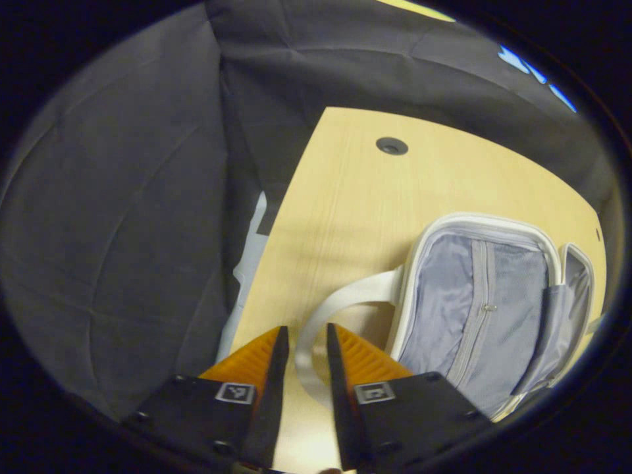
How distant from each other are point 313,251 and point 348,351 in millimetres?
147

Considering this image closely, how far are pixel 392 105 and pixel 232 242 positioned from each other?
91.1 cm

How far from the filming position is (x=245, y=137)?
0.83m

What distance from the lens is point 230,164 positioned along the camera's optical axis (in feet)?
2.63

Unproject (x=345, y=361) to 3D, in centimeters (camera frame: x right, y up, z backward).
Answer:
(1.6, -7.4, -9.2)

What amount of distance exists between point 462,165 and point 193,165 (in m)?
0.75

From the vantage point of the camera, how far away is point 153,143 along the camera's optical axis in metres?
0.39

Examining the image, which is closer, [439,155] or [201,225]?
[439,155]

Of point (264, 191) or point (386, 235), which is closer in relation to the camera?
point (386, 235)

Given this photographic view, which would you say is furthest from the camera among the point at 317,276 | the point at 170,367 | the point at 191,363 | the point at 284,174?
the point at 284,174

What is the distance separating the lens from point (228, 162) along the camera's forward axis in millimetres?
786

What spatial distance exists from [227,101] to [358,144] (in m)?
0.69

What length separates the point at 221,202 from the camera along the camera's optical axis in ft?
2.61

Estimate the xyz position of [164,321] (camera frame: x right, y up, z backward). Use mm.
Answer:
(-486, -308, -495)

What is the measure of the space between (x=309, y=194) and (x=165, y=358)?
759mm

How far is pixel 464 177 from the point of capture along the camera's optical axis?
284 mm

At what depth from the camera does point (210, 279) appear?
30.15 inches

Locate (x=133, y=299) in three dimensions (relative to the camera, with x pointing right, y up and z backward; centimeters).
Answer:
(-49.4, -19.2, -38.4)

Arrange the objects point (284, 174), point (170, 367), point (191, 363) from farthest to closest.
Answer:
point (284, 174) > point (191, 363) > point (170, 367)

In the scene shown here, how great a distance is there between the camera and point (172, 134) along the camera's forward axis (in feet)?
1.48

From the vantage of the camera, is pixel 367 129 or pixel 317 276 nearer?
pixel 317 276

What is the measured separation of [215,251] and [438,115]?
0.99 m

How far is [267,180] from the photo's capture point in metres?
1.07
